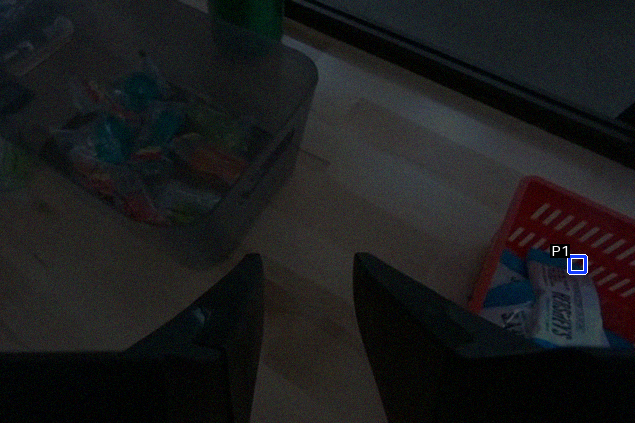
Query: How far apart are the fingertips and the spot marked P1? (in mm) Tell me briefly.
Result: About 206 mm from the spot marked P1.
